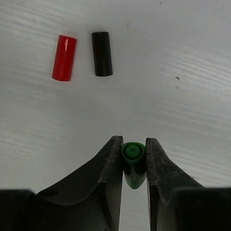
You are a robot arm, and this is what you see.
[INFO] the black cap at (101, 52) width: 1 centimetre.
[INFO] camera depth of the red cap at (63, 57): 18 centimetres.
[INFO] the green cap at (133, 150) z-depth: 13 centimetres.
